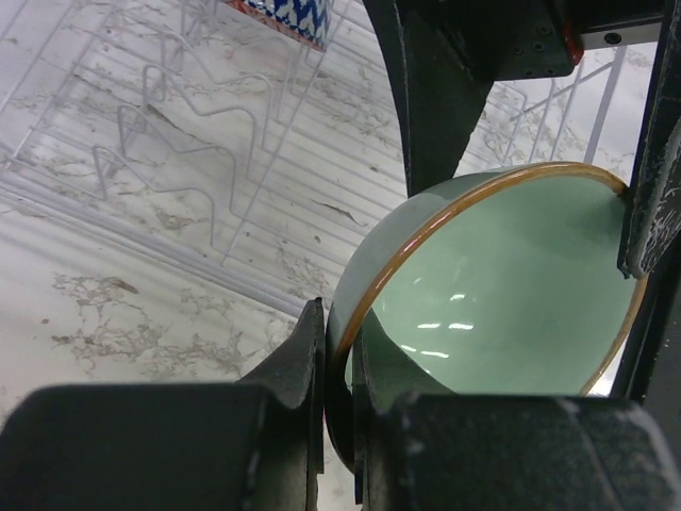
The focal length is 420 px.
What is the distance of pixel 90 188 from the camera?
33.2 cm

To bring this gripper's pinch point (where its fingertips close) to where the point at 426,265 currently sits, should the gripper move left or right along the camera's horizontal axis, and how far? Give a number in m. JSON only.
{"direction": "right", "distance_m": 0.033}

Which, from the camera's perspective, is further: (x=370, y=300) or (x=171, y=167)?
(x=171, y=167)

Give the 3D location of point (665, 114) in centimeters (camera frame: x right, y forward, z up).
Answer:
(8.1, 10.5, 3.6)

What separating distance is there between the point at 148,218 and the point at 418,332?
26.3 cm

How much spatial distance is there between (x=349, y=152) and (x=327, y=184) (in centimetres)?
3.7

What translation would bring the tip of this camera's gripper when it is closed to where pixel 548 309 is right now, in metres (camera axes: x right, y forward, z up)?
(0.076, 0.004, -0.001)

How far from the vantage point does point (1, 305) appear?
308 millimetres

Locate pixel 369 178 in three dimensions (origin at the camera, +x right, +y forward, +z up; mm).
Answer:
(21, 379, 71)

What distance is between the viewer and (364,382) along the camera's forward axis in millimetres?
77

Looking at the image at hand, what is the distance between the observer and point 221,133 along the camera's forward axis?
0.359 metres

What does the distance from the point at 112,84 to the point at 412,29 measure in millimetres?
295

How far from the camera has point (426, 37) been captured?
167 millimetres

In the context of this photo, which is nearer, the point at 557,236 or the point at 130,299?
the point at 557,236

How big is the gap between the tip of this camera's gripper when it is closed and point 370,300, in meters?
0.051

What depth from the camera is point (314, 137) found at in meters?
0.375

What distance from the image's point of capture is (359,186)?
376 millimetres

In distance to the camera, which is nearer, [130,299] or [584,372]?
[584,372]

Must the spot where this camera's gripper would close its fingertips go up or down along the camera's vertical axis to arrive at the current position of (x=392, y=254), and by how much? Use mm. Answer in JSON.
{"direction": "up", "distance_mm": 19}

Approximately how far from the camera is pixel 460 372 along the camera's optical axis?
16.3cm

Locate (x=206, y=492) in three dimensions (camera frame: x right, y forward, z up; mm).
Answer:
(-10, 30, -17)

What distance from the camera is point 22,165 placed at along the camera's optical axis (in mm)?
325

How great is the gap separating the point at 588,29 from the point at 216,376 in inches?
12.53

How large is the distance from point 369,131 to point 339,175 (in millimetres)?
52

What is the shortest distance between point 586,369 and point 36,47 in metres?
0.446

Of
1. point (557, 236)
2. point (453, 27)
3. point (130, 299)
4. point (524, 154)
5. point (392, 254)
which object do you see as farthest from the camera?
point (524, 154)

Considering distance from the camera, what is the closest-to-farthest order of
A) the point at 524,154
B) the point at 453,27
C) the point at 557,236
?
the point at 557,236 → the point at 453,27 → the point at 524,154
